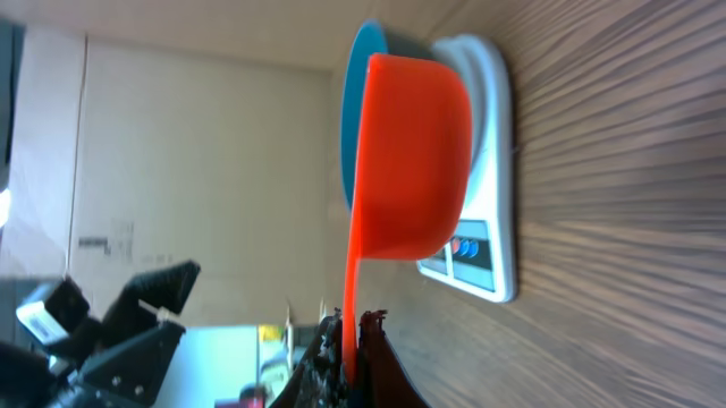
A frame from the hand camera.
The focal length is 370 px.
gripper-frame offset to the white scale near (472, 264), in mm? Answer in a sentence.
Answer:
In the end effector's own frame, reaching the white scale near (472, 264) takes a move of 90 mm right, 99 mm down and 179 mm forward.
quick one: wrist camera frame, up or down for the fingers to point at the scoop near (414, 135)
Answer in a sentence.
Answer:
For the fingers to point right at the scoop near (414, 135), the wrist-cam view says move up.
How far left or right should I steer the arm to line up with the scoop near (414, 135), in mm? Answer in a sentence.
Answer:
Relative to the jaws, the side-to-side position of the scoop near (414, 135) is 14 mm right.
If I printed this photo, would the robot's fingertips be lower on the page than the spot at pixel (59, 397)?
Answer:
No.
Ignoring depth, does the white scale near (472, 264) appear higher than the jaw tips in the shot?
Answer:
Yes.
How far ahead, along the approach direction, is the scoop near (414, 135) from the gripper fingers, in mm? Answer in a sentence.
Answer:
Measured along the approach axis, the fingertips are short of the scoop near (414, 135) by 18 mm.
